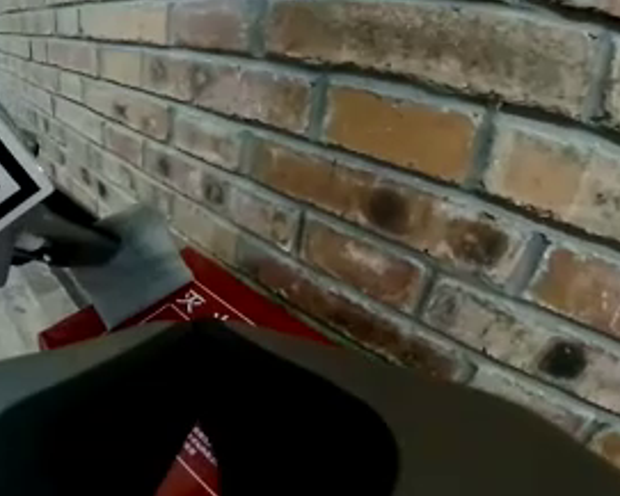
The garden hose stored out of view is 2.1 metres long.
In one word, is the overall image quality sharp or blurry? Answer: Blurry
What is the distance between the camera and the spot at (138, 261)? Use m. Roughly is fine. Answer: 0.29 meters
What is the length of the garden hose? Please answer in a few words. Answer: 2.1 metres
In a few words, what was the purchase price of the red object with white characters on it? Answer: The photo cannot show that.
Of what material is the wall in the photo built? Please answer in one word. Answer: Brick
